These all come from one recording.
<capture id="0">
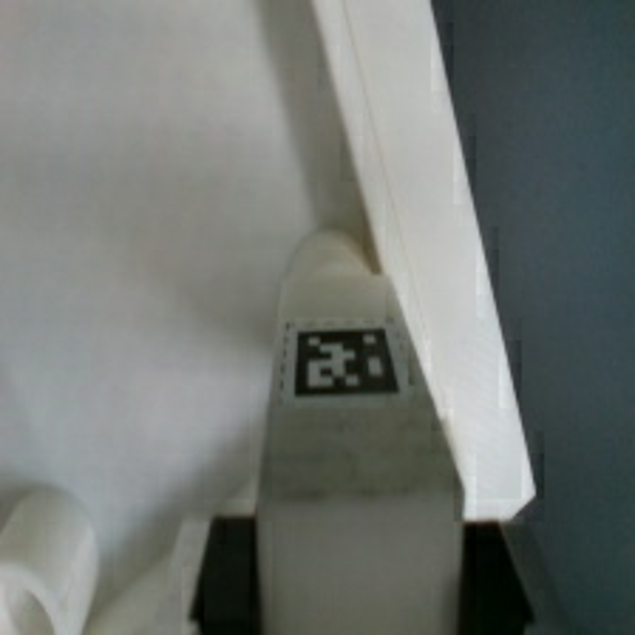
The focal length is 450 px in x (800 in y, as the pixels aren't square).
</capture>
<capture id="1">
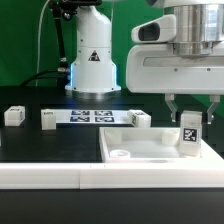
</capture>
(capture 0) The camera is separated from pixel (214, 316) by 0.158 meters.
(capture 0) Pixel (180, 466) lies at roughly 0.167 meters from the camera.
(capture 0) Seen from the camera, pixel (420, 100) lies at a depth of 0.122 meters.
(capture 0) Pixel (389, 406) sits 0.078 meters from the camera.
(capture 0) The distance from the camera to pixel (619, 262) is 0.165 meters.
